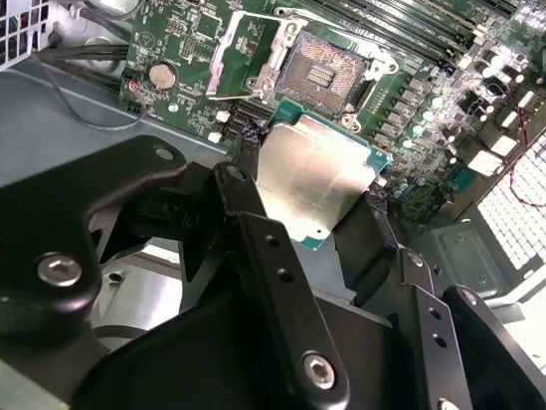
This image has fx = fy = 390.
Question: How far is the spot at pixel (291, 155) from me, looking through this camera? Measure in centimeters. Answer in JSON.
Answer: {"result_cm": 14.3}

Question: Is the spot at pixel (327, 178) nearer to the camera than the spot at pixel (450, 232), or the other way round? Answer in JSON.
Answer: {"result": "spot at pixel (327, 178)"}

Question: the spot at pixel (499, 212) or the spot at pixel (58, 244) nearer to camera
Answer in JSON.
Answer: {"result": "spot at pixel (58, 244)"}

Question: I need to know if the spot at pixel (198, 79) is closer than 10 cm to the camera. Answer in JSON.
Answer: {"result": false}

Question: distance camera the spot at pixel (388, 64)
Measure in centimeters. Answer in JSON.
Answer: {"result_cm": 29.7}

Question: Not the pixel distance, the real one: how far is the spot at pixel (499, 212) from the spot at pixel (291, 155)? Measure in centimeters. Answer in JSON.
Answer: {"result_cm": 23.4}

